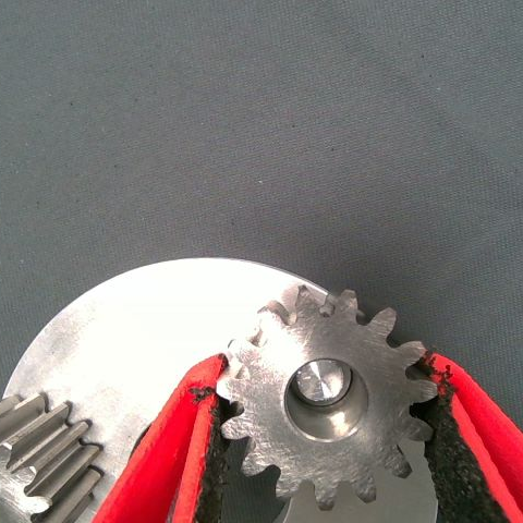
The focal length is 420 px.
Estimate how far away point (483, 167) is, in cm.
12.6
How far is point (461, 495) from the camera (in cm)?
6.7
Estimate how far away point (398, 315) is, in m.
0.131
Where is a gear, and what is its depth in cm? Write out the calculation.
Position in the image: (327, 430)
Opposite edges: (233, 371), (427, 425)
Apparent size = √((427 − 233)² + (425 − 371)²) = 201 px
Real size ≈ 3.7 cm
Distance = focal length × real size ÷ apparent size = 420 × 3.7 ÷ 201 = 7.7 cm
